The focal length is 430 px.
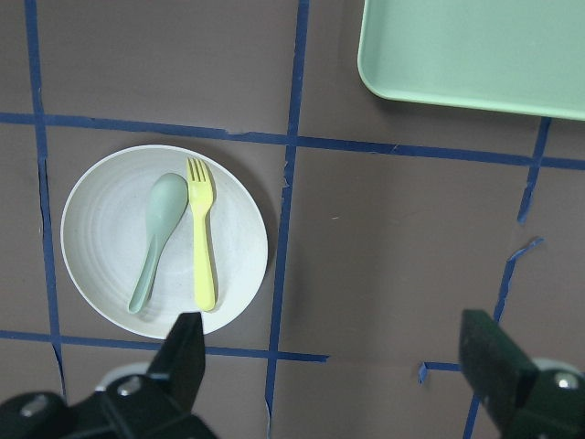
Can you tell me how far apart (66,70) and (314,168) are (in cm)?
24.5

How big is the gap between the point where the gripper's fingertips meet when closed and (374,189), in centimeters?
27.9

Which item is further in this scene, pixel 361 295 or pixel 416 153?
pixel 361 295

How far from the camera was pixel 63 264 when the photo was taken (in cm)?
44.7

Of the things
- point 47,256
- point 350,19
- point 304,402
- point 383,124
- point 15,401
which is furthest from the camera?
point 304,402

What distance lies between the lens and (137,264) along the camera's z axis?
0.441 m

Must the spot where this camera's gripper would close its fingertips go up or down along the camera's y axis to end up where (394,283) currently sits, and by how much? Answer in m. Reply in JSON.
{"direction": "down", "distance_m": 0.029}

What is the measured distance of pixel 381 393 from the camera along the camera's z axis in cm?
48.8

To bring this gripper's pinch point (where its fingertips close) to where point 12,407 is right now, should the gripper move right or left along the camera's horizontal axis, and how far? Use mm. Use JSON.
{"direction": "left", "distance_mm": 73}

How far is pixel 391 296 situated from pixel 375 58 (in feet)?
0.785

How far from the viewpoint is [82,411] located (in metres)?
0.099

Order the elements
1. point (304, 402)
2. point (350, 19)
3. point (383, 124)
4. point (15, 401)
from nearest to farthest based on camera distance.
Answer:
point (15, 401) → point (350, 19) → point (383, 124) → point (304, 402)

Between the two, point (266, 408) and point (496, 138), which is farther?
point (266, 408)

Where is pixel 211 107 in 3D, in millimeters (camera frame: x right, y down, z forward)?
(-83, -104, 400)

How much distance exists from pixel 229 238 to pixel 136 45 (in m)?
0.198

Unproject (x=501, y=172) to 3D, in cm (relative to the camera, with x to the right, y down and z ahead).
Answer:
(19.7, -4.5, 41.8)

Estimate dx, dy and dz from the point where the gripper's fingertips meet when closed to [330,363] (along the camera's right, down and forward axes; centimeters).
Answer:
(2.3, 12.3, 31.8)

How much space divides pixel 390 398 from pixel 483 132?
0.309m

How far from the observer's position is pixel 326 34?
15.04 inches

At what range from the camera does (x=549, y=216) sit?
431 mm

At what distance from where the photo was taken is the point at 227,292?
442 mm

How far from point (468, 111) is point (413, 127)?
0.173 feet

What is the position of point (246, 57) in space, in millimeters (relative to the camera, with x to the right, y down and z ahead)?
(-49, -146, 387)

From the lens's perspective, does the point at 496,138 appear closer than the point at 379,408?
Yes

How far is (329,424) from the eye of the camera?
0.500m

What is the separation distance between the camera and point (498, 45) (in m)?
0.385

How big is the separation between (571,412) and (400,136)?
0.343m
